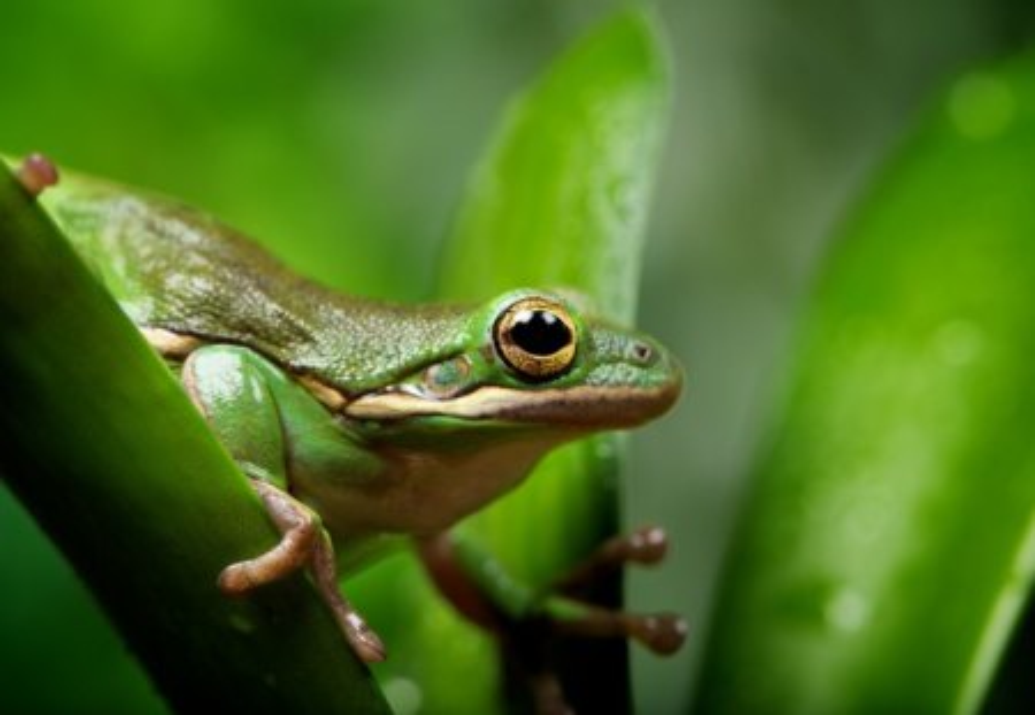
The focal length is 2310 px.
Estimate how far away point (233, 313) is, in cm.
15.0
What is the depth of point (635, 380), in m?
0.147
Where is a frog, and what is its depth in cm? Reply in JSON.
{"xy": [371, 403], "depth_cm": 14.9}
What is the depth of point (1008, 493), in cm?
17.1
